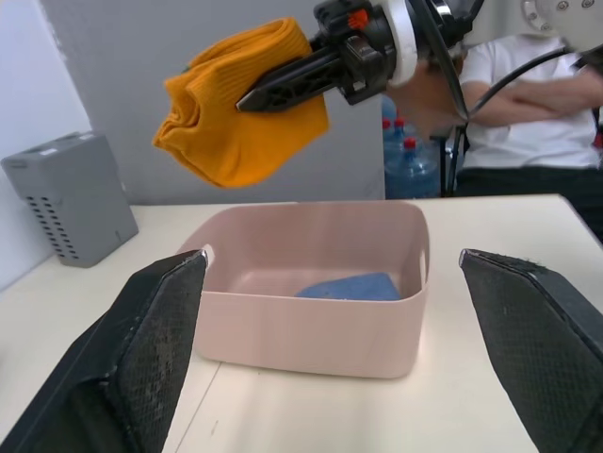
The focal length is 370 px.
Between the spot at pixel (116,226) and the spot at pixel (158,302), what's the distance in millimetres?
625 mm.

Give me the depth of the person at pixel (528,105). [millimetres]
933 mm.

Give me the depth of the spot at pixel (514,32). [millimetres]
237 mm.

